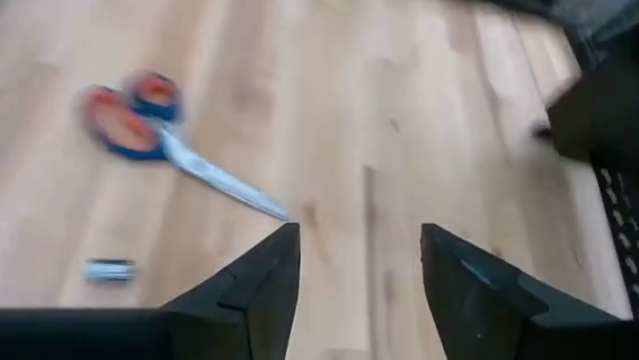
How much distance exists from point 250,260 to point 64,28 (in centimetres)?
38.5

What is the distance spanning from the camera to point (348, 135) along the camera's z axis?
1.215 ft

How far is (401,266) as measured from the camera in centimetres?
31.9

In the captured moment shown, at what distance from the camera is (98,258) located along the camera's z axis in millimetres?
263

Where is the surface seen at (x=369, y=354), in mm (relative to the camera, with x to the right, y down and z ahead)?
(38, 133, 279)

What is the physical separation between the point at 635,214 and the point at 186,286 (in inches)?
16.38

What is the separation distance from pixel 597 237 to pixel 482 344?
424 millimetres

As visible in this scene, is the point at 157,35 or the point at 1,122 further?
the point at 157,35

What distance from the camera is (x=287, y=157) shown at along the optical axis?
340 millimetres

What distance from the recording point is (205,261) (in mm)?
280

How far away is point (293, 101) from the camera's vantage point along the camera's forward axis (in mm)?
374

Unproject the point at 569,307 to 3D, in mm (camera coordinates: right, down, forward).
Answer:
(42, 21, 60)

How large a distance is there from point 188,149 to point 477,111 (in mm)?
333

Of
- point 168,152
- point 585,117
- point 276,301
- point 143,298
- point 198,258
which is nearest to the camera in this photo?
point 276,301

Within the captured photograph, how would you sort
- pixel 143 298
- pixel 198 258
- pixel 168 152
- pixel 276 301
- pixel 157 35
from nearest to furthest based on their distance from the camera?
pixel 276 301 → pixel 143 298 → pixel 198 258 → pixel 168 152 → pixel 157 35

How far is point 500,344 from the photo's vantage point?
6.5cm

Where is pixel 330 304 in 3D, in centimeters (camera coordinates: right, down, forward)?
(0.9, 9.8, 28.9)

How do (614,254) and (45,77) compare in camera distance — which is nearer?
(45,77)

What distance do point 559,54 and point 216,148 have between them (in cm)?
53.5

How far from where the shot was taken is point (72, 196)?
0.910 feet

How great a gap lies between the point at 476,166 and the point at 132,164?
1.114 ft

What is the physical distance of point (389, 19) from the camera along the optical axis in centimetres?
47.7

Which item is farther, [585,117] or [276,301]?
[585,117]
